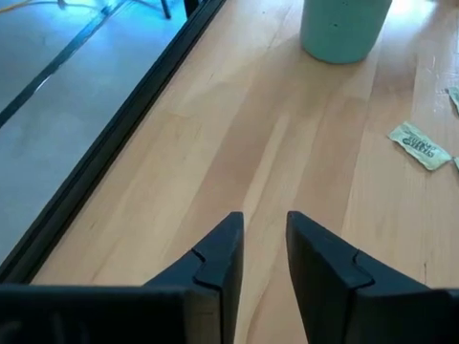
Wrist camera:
Input: Let me know the length of the green-printed white sachet at (407, 135).
Output: 0.06 m.
Input: Let me know the depth of the green-printed white sachet at (407, 135).
Output: 0.34 m.
